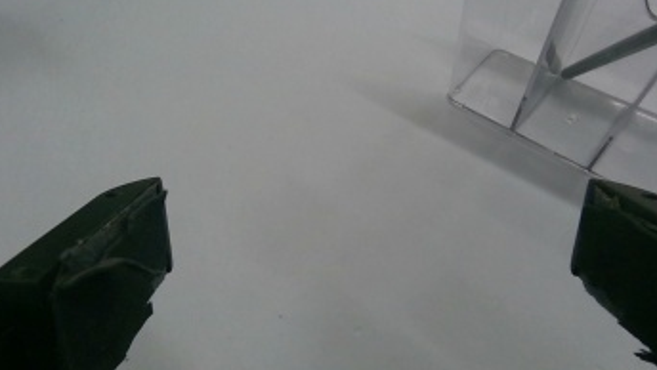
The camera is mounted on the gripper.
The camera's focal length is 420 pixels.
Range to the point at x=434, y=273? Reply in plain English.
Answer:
Roughly 18.9 centimetres from the viewpoint.
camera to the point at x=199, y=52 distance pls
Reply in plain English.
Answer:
Close to 29.1 centimetres.
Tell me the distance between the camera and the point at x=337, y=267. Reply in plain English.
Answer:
Estimated at 19.5 centimetres.
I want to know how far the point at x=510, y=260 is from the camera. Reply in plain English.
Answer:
It's 18.9 centimetres away.
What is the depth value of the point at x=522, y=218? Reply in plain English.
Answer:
I'd say 19.9 centimetres.
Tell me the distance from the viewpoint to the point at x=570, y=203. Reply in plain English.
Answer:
I'd say 20.1 centimetres.
